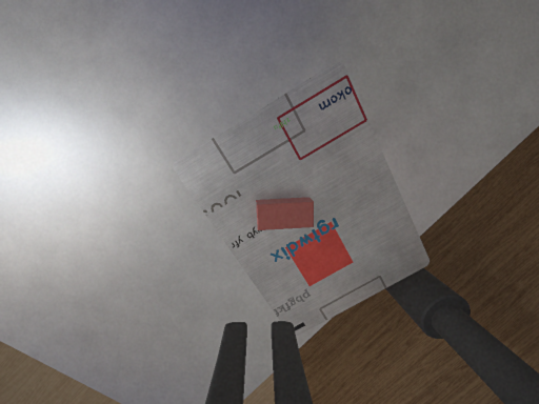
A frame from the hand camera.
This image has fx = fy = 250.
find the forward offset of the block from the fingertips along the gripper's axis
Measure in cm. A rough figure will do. 26 centimetres.
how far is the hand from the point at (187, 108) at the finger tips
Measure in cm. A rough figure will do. Looks like 32 centimetres.
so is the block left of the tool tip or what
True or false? false
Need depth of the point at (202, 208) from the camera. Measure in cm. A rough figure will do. Roughly 37 centimetres from the viewpoint.
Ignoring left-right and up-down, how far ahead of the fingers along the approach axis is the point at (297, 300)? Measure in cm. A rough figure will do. Still 28 centimetres.
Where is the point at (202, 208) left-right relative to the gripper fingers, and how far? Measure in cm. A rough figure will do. That's 8 centimetres to the left.
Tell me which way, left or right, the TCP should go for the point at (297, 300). That's right.
